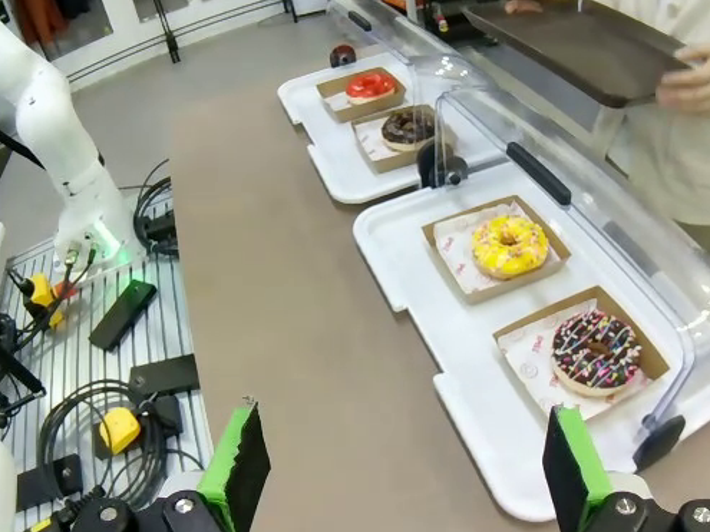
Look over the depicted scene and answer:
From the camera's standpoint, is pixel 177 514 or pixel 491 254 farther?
pixel 491 254

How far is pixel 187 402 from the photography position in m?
0.748

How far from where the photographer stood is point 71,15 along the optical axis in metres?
3.391

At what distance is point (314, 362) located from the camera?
1.932 ft

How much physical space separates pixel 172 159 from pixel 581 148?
758 mm

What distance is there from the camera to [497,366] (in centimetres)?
53.4

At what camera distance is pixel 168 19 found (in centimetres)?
381.5

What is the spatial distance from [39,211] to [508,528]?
2966mm

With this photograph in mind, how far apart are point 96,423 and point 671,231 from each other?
80.4 centimetres

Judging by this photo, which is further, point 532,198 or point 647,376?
point 532,198

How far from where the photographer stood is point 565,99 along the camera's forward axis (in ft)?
8.135

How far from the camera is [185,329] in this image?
84.9cm

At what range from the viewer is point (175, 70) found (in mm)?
3603

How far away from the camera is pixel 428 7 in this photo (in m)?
3.090

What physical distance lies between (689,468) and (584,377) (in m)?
0.148

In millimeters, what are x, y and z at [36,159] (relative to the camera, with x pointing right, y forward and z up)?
(-609, 852, 204)

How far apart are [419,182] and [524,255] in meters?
0.218

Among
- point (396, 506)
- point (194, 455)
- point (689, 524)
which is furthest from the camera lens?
point (194, 455)

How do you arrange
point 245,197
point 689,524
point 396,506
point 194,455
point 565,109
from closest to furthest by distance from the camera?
point 689,524 < point 396,506 < point 194,455 < point 245,197 < point 565,109

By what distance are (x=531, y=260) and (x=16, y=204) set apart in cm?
315.8

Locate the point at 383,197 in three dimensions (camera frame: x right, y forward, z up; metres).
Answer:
(0.042, 0.769, 0.102)

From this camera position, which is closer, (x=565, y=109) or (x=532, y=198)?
(x=532, y=198)

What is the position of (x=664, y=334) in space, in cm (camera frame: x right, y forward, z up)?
(34.9, 51.2, -7.7)
